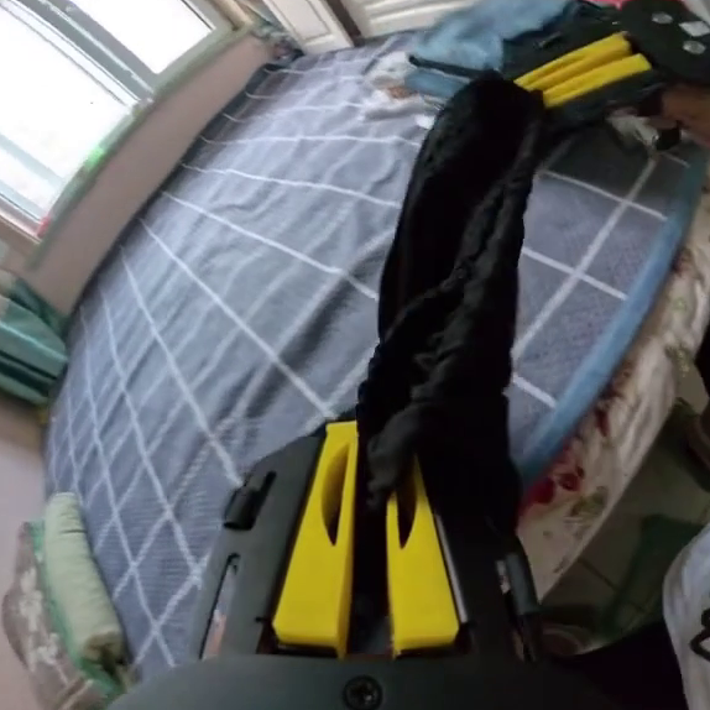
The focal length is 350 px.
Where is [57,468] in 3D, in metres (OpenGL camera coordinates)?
(-1.155, -0.366, -0.997)

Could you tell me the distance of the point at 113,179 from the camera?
143.4cm

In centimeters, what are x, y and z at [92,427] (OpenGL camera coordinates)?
(-85.4, -19.1, -92.2)

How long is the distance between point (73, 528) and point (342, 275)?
0.919 m

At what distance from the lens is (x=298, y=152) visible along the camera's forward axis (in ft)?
3.320

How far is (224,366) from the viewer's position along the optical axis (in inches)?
26.67

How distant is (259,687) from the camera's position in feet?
0.123

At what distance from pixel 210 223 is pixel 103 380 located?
0.630 metres

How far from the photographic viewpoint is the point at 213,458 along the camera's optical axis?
57.8cm

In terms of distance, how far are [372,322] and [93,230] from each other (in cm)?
176.8

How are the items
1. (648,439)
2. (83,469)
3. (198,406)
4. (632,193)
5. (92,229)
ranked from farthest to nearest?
1. (92,229)
2. (83,469)
3. (198,406)
4. (632,193)
5. (648,439)

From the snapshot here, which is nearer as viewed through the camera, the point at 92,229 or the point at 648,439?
the point at 648,439

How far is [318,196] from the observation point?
0.825m

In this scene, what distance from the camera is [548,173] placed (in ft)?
1.764

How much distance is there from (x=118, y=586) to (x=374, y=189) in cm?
106.8

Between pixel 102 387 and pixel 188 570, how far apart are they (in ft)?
2.596

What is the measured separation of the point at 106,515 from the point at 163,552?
1.003ft

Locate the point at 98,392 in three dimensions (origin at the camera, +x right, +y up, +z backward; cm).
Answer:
(-87.0, -8.7, -99.3)

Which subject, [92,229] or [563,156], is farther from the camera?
[92,229]

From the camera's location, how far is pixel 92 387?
3.427 feet

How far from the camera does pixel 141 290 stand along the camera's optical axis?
1132mm

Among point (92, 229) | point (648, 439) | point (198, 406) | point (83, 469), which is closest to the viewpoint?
point (648, 439)

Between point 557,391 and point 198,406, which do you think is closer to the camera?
point 557,391
